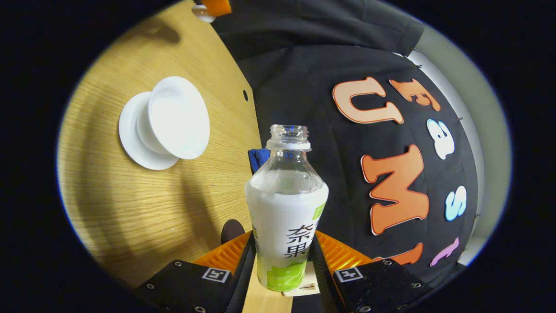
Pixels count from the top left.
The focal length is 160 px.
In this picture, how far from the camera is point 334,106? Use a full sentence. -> The camera is separated from point 334,106 by 571 mm.
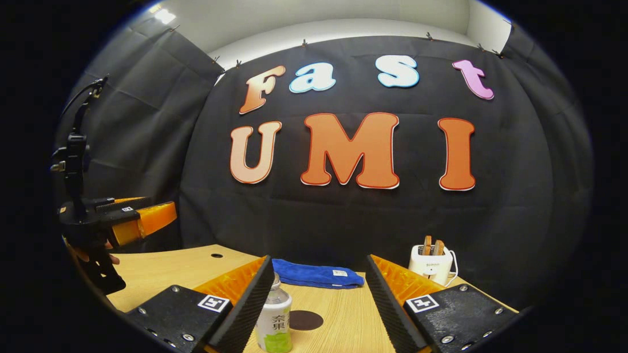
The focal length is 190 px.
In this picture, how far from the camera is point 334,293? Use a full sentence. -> The camera is separated from point 334,293 by 411 mm.
